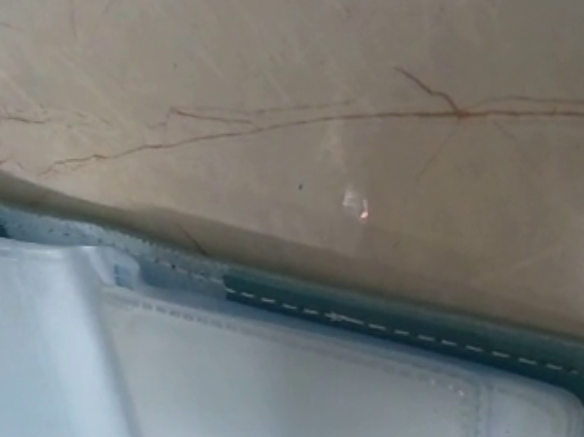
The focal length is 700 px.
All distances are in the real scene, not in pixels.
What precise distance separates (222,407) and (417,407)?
32mm

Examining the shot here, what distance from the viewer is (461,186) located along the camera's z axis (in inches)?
2.94

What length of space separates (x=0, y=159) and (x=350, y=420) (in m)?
0.07

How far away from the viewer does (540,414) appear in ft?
0.24

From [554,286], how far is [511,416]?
0.02 meters

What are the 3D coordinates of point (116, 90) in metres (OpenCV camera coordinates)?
(-0.022, -0.016, 0.095)

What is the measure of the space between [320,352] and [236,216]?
21 mm

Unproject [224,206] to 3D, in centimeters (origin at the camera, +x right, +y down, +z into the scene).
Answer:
(-0.9, -0.1, 9.5)

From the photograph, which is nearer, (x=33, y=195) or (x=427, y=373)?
(x=427, y=373)

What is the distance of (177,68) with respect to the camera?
8.8 centimetres

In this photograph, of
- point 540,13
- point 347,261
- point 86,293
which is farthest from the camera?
point 86,293

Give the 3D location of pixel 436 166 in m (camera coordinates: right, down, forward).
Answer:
(0.016, -0.006, 0.075)

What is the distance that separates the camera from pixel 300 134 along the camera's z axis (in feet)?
0.27

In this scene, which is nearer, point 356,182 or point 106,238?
point 356,182

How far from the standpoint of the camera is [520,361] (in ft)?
0.25

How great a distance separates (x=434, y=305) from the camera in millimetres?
83

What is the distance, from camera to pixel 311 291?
0.296 feet

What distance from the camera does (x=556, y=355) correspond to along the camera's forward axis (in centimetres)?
7.4

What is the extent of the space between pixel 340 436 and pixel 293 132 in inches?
1.56

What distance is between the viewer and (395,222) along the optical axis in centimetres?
8.1

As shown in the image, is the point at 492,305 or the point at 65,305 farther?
the point at 65,305

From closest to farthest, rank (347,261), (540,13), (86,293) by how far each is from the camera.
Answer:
(540,13)
(347,261)
(86,293)

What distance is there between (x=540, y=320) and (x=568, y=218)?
0.53 inches
